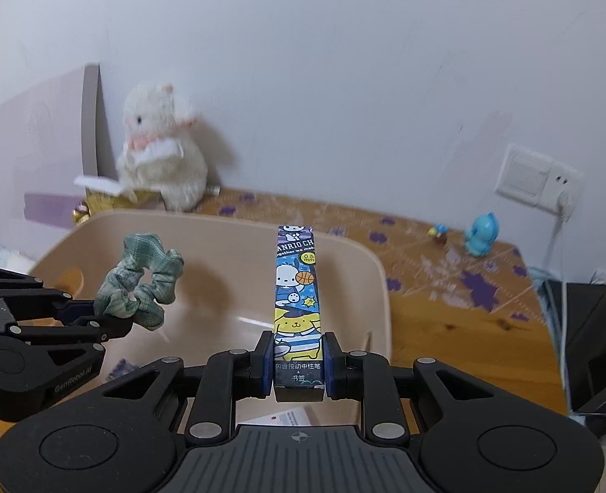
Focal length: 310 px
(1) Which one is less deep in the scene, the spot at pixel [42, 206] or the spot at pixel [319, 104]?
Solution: The spot at pixel [319, 104].
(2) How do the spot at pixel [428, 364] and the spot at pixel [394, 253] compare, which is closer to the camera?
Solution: The spot at pixel [428, 364].
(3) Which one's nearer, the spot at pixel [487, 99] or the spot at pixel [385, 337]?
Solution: The spot at pixel [385, 337].
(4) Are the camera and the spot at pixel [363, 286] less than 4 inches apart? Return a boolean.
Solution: False
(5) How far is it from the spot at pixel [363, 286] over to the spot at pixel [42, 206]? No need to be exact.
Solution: ~33 inches.
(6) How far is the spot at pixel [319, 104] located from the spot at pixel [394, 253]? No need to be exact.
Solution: ~10 inches.
